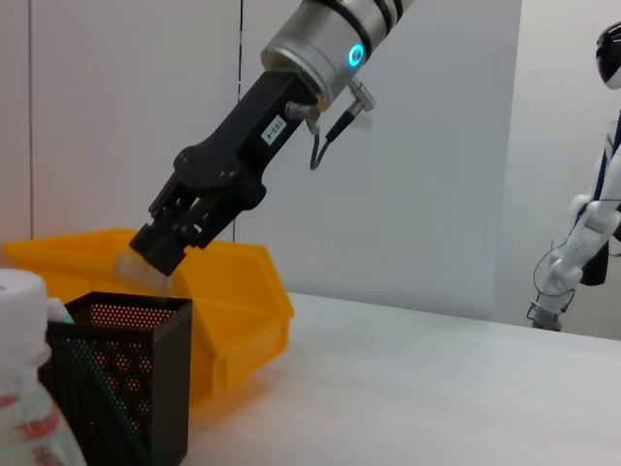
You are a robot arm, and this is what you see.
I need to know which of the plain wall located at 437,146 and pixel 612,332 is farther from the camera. Pixel 612,332.
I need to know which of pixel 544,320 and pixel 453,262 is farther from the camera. Pixel 544,320.
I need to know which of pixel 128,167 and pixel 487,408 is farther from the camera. Pixel 128,167.
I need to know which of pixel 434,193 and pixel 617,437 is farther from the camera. Pixel 434,193.
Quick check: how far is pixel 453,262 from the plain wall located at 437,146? 16 centimeters.
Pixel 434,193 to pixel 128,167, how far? 41 centimeters.
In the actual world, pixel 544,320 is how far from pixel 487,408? 161 centimeters.
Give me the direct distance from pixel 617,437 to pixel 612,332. 209 centimeters.
